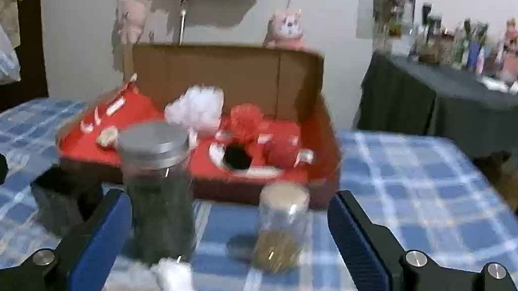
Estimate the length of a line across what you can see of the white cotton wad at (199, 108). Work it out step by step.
True size ≈ 8.4 cm
Edge pixels: (170, 103), (221, 112)
Size in the image = sqrt((221 - 170)^2 + (112 - 103)^2) = 52 px
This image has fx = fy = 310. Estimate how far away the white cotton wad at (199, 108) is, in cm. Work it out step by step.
Distance from the camera = focal length * true size / size in the image = 310 * 8.4 / 52 = 50.1 cm
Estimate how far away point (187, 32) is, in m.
1.468
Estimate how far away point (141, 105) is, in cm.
57.3
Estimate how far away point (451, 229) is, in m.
0.277
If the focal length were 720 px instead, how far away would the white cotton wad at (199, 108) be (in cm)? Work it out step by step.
Distance from the camera = focal length * true size / size in the image = 720 * 8.4 / 52 = 116.3 cm
